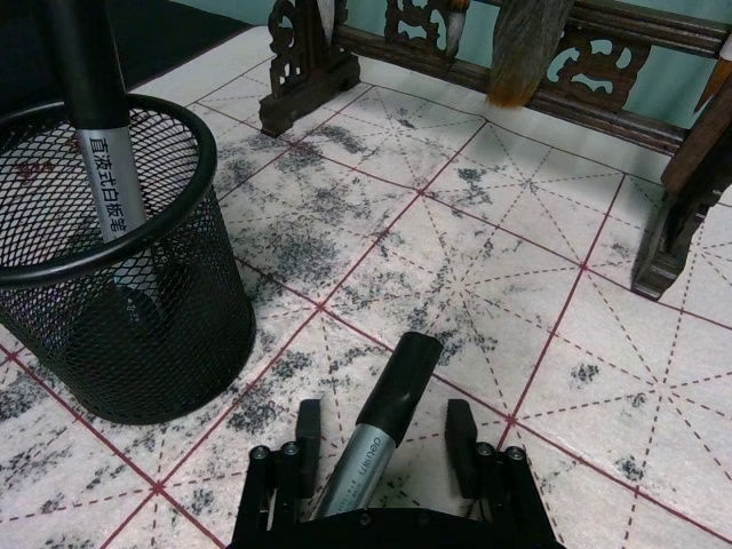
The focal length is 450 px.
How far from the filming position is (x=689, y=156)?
218 millimetres

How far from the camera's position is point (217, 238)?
165mm

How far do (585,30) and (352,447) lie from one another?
0.217 meters

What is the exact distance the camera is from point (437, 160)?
300mm

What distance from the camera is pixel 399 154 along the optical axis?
30.4 centimetres

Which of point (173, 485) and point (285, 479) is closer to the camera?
point (285, 479)

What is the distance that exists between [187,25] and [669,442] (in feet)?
1.634

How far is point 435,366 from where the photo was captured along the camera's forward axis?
0.668ft

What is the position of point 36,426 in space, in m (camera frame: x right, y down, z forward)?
(-0.137, 0.062, 0.183)

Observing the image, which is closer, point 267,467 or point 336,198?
point 267,467

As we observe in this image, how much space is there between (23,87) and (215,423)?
35.6 cm

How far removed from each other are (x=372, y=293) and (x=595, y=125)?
0.485ft

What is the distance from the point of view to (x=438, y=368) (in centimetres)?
20.2

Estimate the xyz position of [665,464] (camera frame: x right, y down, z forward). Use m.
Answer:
(0.117, 0.075, 0.175)

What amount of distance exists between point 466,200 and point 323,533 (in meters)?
0.212

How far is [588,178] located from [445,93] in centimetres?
13.3

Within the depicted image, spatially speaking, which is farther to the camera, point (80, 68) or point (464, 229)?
point (464, 229)

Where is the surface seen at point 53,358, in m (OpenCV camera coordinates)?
(-0.105, 0.028, 0.149)

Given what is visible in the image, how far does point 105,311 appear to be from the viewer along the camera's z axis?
13.6cm

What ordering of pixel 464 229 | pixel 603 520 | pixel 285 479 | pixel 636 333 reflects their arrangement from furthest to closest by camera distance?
pixel 464 229 > pixel 636 333 > pixel 603 520 > pixel 285 479

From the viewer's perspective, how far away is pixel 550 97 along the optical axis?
9.45 inches

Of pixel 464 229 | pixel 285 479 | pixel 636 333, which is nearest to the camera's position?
pixel 285 479

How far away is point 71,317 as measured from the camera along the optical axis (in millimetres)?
133
